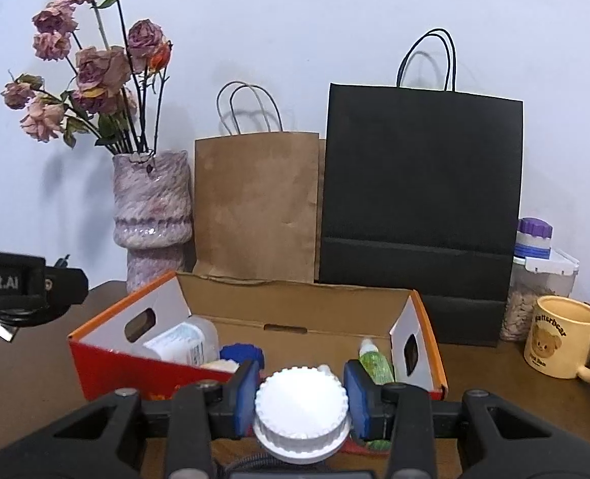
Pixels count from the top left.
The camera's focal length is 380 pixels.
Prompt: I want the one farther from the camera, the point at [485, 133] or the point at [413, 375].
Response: the point at [485, 133]

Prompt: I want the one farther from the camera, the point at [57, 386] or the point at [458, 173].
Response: the point at [458, 173]

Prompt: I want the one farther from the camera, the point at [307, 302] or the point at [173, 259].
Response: the point at [173, 259]

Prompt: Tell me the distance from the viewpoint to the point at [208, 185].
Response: about 58.6cm

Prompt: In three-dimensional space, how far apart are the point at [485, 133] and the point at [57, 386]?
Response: about 58.0cm

